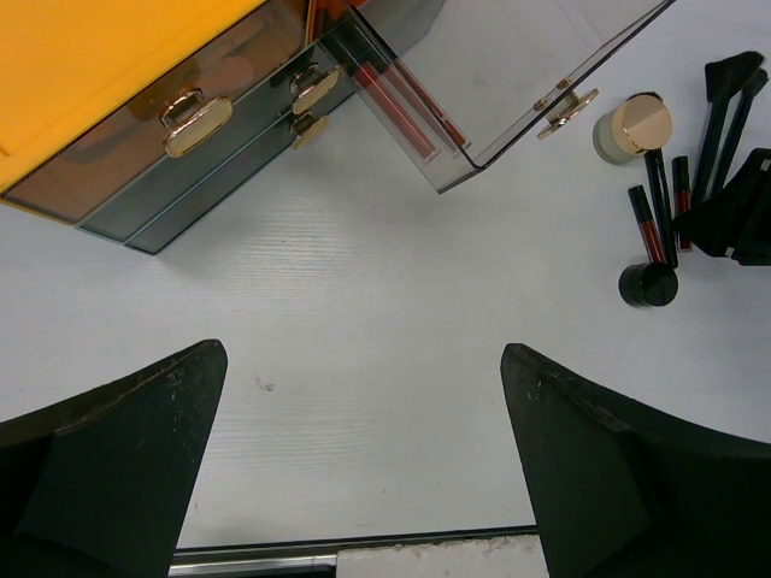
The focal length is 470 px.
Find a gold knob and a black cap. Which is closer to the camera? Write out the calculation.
Gold knob: pixel (194, 119), depth ≈ 21.7 cm
Black cap: pixel (648, 283), depth ≈ 47.1 cm
Comparison: 21.7 < 47.1
Answer: gold knob
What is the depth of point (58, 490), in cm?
7.4
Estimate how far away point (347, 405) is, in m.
0.43
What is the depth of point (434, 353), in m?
0.45
